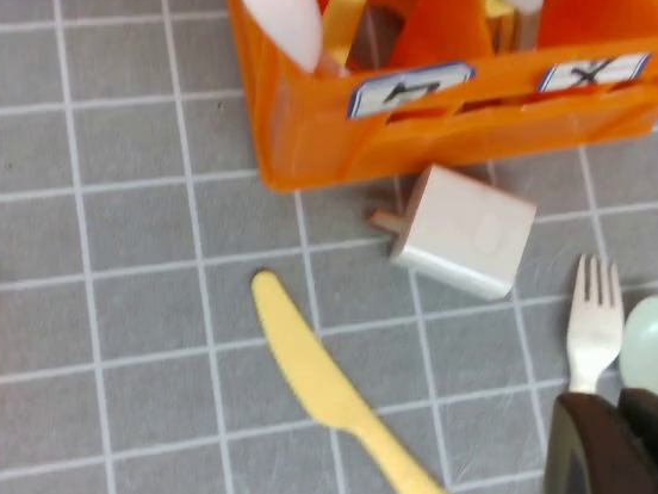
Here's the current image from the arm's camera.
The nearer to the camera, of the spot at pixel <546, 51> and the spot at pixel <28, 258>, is the spot at pixel <546, 51>.
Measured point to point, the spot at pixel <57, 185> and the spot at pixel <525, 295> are 234 mm apart.
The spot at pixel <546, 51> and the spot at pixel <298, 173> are 128 mm apart.
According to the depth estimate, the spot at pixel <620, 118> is 349 mm from the camera.
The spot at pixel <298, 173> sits 329 mm from the camera.
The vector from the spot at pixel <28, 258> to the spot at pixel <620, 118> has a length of 283 mm.
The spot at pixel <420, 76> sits 222 mm from the camera.
